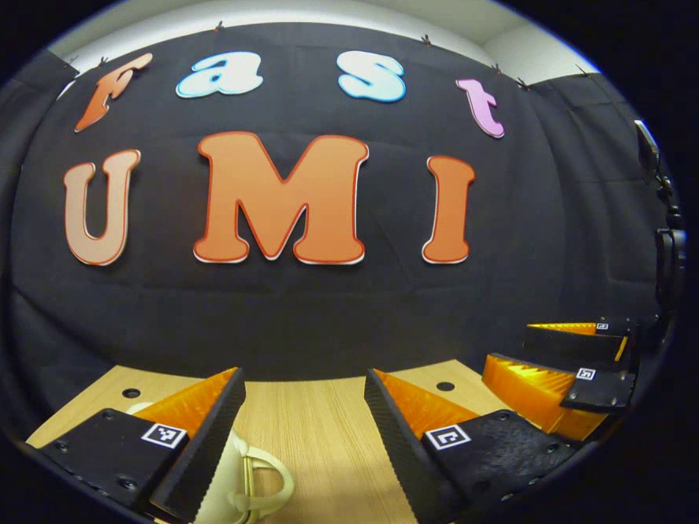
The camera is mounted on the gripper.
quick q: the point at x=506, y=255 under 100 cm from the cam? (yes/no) yes
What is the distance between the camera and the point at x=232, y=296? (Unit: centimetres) The depth is 55.0 cm.
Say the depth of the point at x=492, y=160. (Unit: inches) Looks like 26.8 in.
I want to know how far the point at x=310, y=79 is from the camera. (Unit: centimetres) Approximately 48.6 cm.
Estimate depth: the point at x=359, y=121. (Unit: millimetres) The depth is 540 mm.
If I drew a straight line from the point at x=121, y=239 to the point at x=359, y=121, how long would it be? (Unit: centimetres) Straight line: 68.1 cm.
